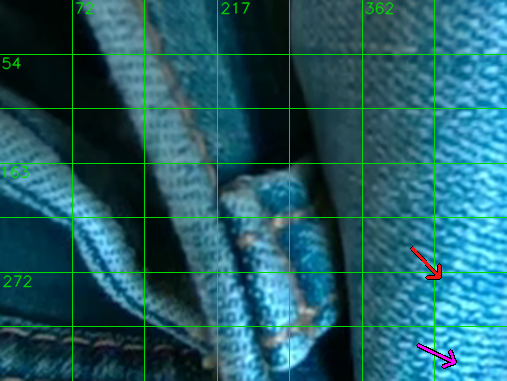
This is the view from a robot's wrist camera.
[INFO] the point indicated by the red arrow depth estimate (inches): 2.5
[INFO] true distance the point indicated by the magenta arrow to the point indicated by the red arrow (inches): 0.3
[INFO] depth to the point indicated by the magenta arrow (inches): 2.5
